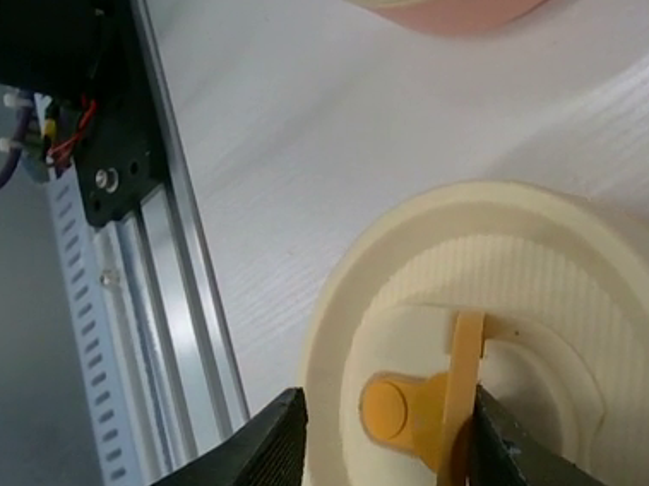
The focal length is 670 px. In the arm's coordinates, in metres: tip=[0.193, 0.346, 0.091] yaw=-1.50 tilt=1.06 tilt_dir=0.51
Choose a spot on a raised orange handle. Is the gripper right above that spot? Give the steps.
Raised orange handle: pixel (458, 442)
Spot straight below the gripper: (425, 396)
Error right in the picture: about 0.015 m
Error up in the picture: about -0.009 m
Picture right, in the arm's axes = (cos(yaw), sin(yaw)) = (cos(-1.50), sin(-1.50)) = (0.071, -0.997)
Picture up, in the arm's axes = (-sin(yaw), cos(yaw)) = (0.997, 0.071)
Move = error right * picture right + error up * picture up = 0.015 * (0.071, -0.997) + (-0.009) * (0.997, 0.071) = (-0.008, -0.016) m
Goal = tip + move = (0.193, 0.346) + (-0.008, -0.016) = (0.185, 0.330) m
Length of the move = sqrt((-0.008)^2 + (-0.016)^2) = 0.018 m
Lined up (within 0.02 m)? 0.018 < 0.02, so yes
